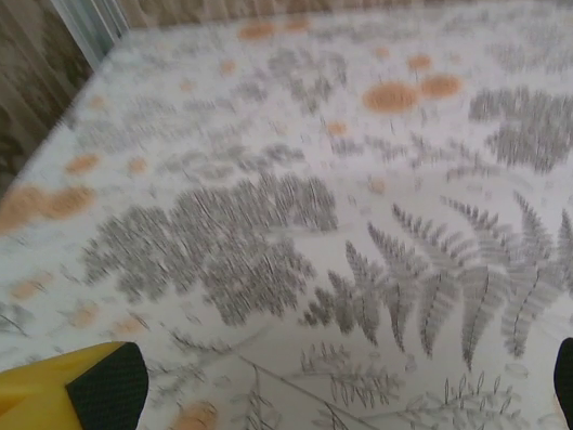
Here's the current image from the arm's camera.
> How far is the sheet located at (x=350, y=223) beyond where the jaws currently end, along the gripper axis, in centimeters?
15.2 cm.
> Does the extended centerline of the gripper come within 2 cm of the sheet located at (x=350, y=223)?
Nope.
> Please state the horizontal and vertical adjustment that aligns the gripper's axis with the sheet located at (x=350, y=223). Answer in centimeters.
0.3 cm to the right; 4.7 cm down.
